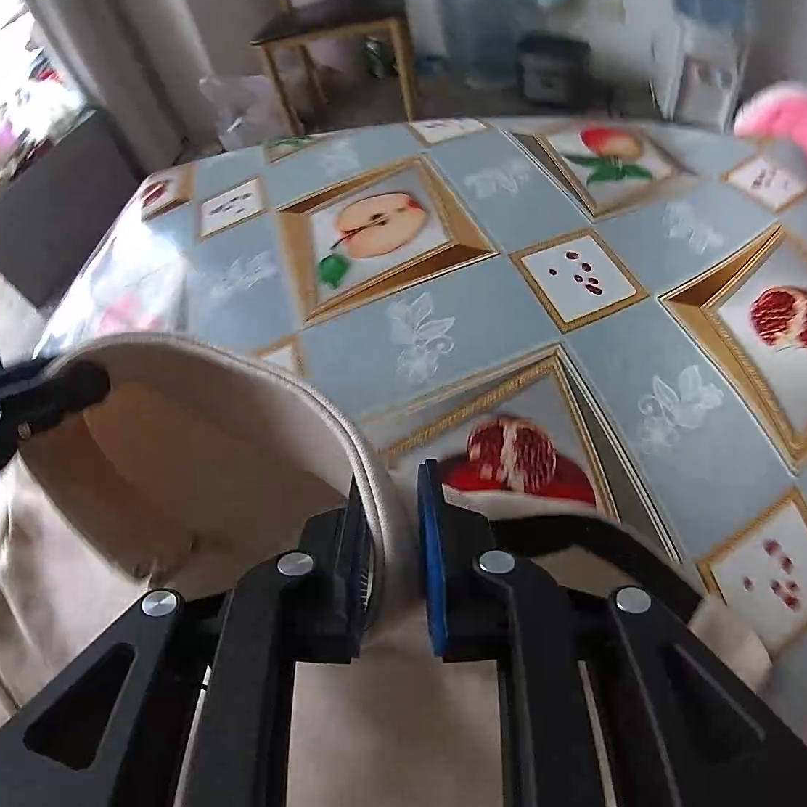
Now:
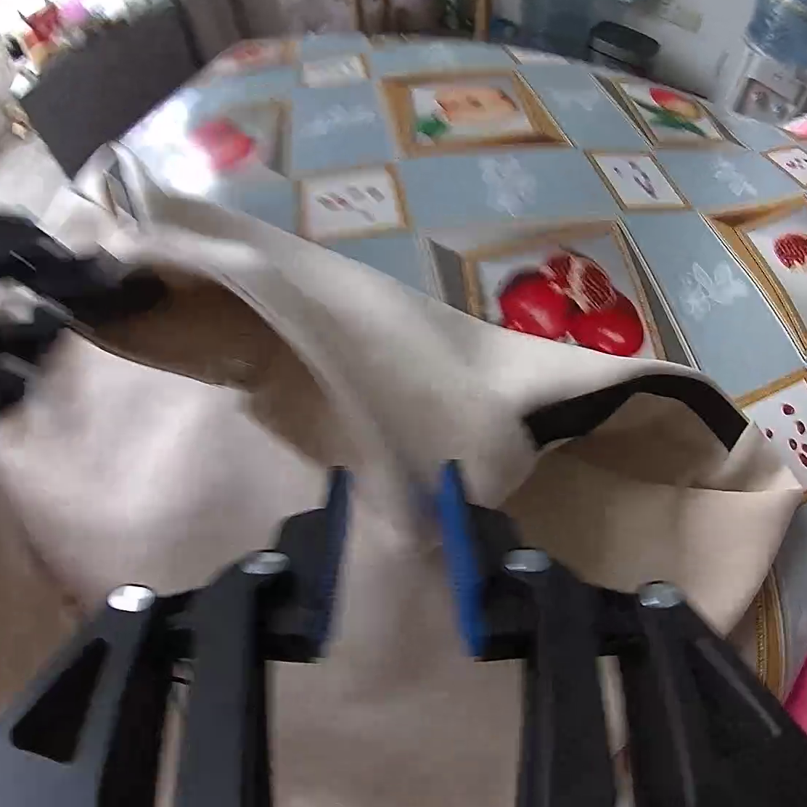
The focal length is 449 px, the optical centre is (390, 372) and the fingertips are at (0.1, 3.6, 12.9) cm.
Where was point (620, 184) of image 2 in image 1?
[558, 292]
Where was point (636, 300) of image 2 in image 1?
[584, 461]
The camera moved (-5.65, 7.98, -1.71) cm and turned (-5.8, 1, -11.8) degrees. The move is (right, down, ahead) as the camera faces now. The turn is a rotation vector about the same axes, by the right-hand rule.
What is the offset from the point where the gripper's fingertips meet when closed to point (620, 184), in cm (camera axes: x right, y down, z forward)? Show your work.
In image 1: (558, 292)
Lens distortion: too large to triangulate
Estimated depth ≈ 26.5 cm
Right of the camera ≈ 16.2 cm
Down from the camera ≈ -13.2 cm
Offset = (right, down, depth) − fingertips = (16.2, -13.2, 26.5) − (0.1, 3.6, 12.9) = (16.1, -16.8, 13.6) cm
Would the fingertips close on that exact spot? no
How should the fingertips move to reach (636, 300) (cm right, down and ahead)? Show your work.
In image 1: (584, 461)
Lens distortion: too large to triangulate
Estimated depth ≈ 22.1 cm
Right of the camera ≈ 13.7 cm
Down from the camera ≈ -4.0 cm
Offset = (right, down, depth) − fingertips = (13.7, -4.0, 22.1) − (0.1, 3.6, 12.9) = (13.6, -7.6, 9.2) cm
Would the fingertips close on that exact spot? no
